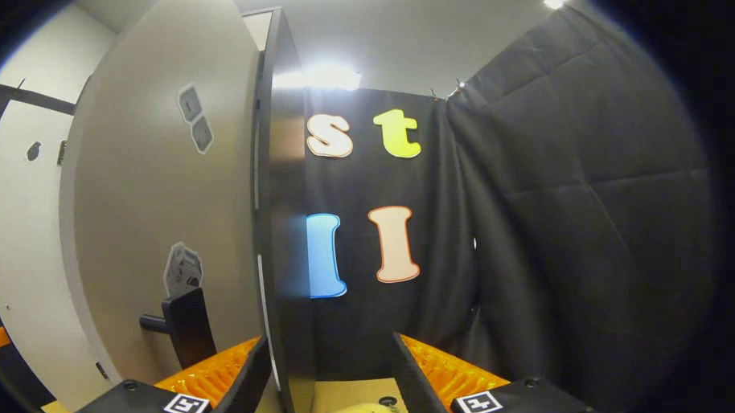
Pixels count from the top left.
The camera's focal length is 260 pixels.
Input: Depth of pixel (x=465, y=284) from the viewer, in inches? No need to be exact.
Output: 35 inches
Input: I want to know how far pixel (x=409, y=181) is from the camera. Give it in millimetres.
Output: 1033 millimetres
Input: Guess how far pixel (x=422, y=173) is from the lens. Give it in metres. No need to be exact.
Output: 1.06 metres
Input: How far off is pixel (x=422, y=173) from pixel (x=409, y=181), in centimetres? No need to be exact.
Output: 8 centimetres
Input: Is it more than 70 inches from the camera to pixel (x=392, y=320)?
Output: no
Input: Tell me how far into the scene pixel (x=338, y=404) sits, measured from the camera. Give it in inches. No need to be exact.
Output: 22 inches
